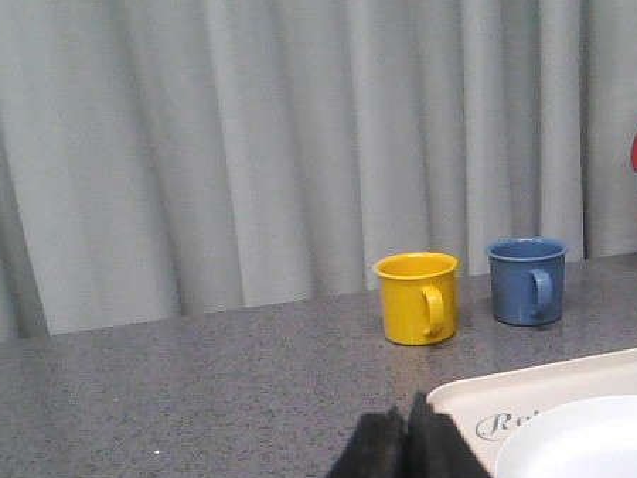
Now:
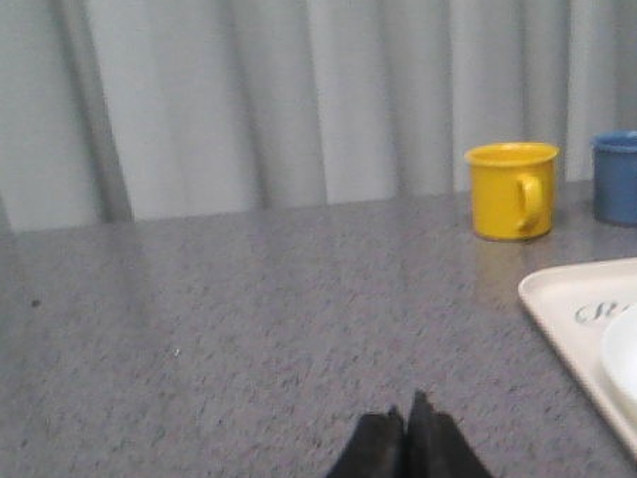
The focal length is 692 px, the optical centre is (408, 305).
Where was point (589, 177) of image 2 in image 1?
[488, 275]
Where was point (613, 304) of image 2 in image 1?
[508, 416]
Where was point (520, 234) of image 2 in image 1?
[427, 339]
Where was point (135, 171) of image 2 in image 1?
[49, 287]
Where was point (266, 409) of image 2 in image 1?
out of view
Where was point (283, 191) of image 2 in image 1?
[201, 297]
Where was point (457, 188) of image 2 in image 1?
[370, 287]
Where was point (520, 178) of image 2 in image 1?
[424, 291]
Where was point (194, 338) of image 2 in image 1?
[116, 475]
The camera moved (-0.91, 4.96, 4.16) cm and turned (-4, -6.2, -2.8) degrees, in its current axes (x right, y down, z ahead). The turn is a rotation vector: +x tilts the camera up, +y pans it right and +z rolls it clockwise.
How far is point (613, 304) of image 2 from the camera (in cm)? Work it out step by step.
Match in image 1: (508, 416)
Lens distortion: small
With the camera's turn undone = (508, 416) rotated by (4, 6.2, 2.8) degrees = (580, 375)
Parallax in y = 375 - 304 = 71 px
Pixels from centre = 375 - 305 = 70 px
Depth = (focal length * move down - pixels from centre * move ahead) / parallax = (692 * 4.96 - 70 * 4.16) / 71 = (3432.32 - 291.2) / 71 = 3141.12 / 71 = 44.2 cm
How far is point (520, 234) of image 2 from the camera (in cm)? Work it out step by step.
Match in image 1: (427, 339)
Lens distortion: small
With the camera's turn undone = (427, 339) rotated by (4, 6.2, 2.8) degrees = (502, 293)
Parallax in y = 293 - 234 = 59 px
Pixels from centre = 293 - 305 = -12 px
Depth = (focal length * move down - pixels from centre * move ahead) / parallax = (692 * 4.96 - (-12) * 4.16) / 59 = (3432.32 - (-49.92)) / 59 = 3482.24 / 59 = 59.0 cm
